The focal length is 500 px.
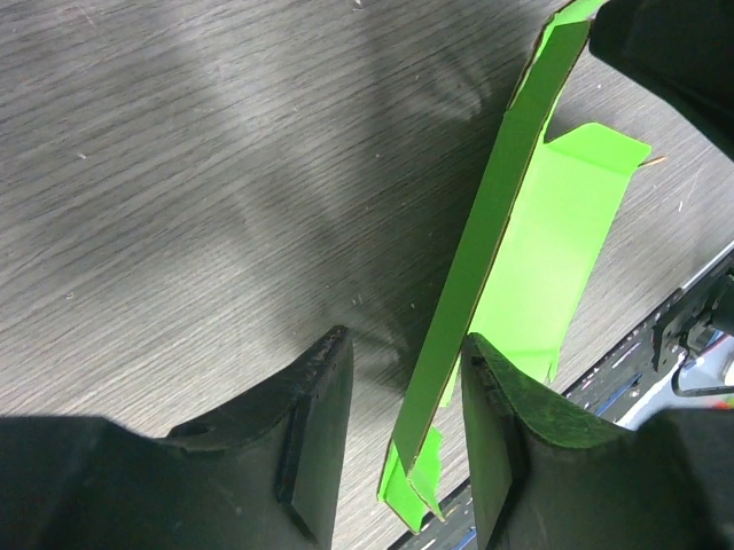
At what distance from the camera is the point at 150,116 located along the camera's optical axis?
14.7 cm

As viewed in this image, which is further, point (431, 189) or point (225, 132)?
point (431, 189)

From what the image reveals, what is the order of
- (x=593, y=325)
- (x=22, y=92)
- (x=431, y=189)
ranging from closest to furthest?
(x=22, y=92)
(x=431, y=189)
(x=593, y=325)

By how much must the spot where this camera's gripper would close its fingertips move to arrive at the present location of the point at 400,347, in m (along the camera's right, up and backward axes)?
(0.006, -0.018, -0.098)

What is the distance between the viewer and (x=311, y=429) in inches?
3.43

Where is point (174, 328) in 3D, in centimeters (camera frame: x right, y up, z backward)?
(-6.6, -1.9, -17.8)

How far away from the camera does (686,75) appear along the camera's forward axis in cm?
10.4

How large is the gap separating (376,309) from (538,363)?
0.142m

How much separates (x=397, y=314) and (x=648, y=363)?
329 mm

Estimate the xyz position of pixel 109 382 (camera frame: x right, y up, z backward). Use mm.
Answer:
(-86, -36, -174)

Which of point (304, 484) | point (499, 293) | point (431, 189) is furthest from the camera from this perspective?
point (499, 293)

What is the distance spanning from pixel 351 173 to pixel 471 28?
0.075 meters

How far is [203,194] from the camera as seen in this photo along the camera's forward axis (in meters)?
0.164

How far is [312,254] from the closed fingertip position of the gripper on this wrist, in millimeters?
63

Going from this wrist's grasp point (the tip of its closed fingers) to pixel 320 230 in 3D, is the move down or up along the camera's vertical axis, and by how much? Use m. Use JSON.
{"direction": "up", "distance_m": 0.036}

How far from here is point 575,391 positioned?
382 mm

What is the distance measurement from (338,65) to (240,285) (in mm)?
85

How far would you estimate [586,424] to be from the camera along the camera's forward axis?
7.0 centimetres

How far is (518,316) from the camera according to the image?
283mm

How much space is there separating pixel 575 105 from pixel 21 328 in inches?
9.69

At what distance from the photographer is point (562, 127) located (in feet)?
0.799

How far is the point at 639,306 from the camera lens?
38.6 cm

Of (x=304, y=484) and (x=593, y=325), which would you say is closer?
(x=304, y=484)

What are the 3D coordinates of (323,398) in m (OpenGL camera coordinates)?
(-0.008, -0.024, -0.098)

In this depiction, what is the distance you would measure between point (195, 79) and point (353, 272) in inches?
3.70

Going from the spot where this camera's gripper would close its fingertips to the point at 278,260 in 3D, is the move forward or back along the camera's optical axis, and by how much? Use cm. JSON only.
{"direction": "forward", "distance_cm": 4.0}

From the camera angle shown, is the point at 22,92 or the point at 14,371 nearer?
the point at 22,92
